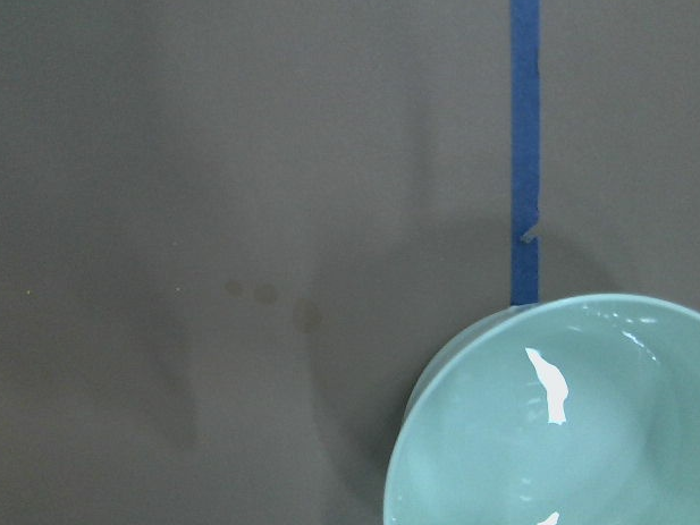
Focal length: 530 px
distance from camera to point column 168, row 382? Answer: 18.8 centimetres
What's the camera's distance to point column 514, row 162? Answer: 18.4 centimetres
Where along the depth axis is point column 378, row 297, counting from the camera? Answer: 18.7 centimetres
